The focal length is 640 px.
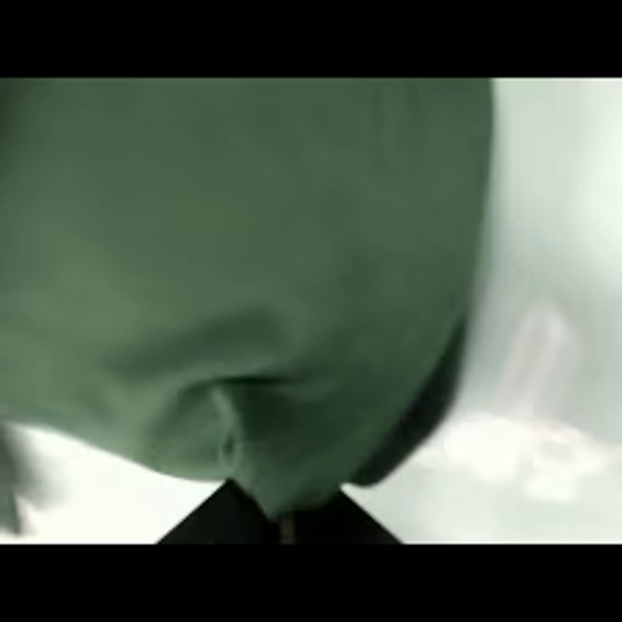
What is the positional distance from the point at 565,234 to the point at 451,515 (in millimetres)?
97

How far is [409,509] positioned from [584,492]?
0.057 m

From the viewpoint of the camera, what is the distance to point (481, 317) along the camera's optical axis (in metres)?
0.159

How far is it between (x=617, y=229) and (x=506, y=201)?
0.024m

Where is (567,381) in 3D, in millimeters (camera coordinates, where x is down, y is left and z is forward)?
(9, -71, 152)

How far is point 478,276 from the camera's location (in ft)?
0.510

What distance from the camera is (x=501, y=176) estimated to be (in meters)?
0.141

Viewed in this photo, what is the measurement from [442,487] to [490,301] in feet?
0.215

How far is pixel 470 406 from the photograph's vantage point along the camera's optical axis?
0.174 metres

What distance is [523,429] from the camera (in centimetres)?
16.7

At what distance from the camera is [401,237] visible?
165 mm

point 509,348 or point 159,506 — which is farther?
point 159,506

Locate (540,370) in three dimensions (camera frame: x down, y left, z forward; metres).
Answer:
(0.006, -0.066, 0.155)

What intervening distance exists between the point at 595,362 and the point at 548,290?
0.065 ft

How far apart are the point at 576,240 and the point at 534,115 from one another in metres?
0.027

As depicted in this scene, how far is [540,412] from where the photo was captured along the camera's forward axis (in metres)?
0.161

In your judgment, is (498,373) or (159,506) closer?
(498,373)

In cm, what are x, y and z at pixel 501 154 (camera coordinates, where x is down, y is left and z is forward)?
(-4.2, -5.0, 13.9)

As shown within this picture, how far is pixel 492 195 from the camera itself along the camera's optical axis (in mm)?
144

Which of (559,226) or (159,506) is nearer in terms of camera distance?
(559,226)

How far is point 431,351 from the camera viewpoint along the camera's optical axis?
174mm
